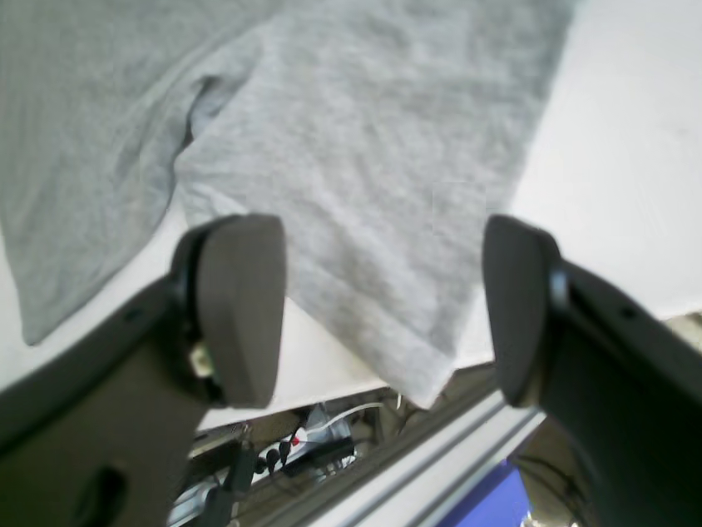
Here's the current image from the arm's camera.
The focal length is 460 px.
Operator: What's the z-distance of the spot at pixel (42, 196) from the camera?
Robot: Around 46.2 cm.
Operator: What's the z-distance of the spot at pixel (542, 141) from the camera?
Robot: Around 15.5 cm.
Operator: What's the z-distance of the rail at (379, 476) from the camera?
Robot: Around 32.6 cm.
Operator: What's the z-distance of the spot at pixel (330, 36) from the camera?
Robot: Around 20.0 cm.
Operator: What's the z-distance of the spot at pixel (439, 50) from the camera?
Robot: Around 17.2 cm.
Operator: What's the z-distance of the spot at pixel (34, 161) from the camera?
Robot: Around 47.0 cm.
